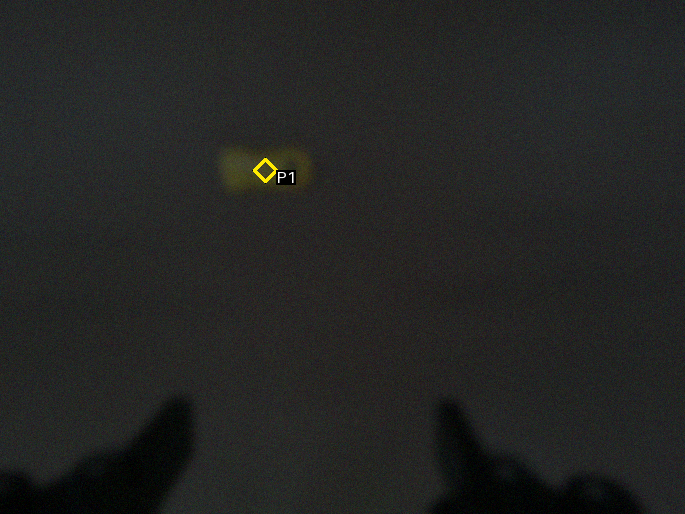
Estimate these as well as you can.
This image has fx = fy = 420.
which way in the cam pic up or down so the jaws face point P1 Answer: up
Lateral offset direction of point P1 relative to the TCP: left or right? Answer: left
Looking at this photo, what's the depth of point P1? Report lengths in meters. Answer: 0.468 m
